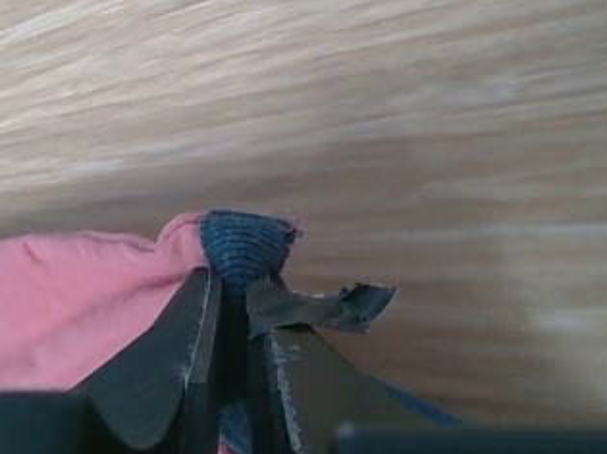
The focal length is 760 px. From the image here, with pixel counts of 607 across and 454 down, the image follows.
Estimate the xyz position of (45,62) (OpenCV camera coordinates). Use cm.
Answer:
(-9.0, -5.7, 25.4)

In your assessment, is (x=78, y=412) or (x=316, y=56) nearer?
(x=78, y=412)

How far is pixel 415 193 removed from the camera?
18.0cm

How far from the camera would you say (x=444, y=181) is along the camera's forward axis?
0.577 feet

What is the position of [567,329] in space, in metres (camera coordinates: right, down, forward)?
(0.056, 0.022, 0.164)

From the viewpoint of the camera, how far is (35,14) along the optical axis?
254 millimetres

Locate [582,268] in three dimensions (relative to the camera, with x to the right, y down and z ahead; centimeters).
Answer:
(5.8, 0.8, 16.1)

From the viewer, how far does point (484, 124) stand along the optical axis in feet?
0.55

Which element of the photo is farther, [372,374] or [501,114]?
[372,374]

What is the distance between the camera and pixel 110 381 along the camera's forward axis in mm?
88

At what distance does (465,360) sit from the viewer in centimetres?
17.9

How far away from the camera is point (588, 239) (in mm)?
159

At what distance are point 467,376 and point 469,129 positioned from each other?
0.06m

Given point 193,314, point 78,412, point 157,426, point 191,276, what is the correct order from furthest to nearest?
point 191,276 > point 193,314 > point 157,426 > point 78,412

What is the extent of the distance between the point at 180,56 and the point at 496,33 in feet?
0.31

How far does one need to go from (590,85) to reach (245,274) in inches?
3.14

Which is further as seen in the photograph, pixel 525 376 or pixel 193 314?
pixel 525 376

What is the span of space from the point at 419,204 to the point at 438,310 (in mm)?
25

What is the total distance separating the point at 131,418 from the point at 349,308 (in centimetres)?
7.1

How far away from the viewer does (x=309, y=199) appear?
198mm

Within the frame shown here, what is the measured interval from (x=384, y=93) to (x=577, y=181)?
0.160 ft

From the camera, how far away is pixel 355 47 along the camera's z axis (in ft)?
0.60

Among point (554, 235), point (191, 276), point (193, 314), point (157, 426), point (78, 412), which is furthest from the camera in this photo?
point (554, 235)
